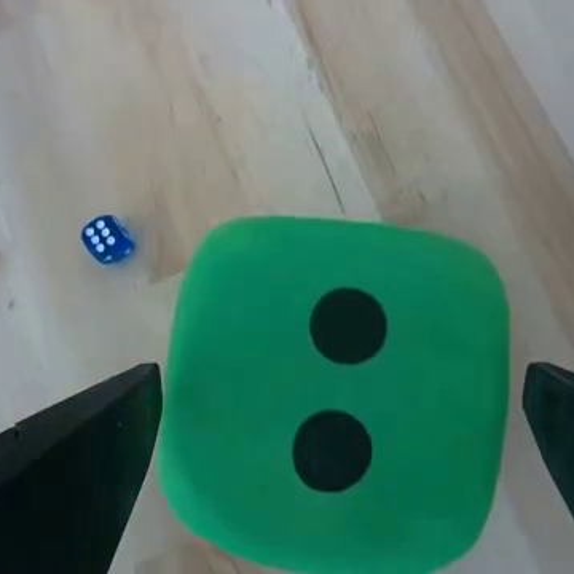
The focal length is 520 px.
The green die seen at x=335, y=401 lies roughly 0.5 cm from the fingertips.
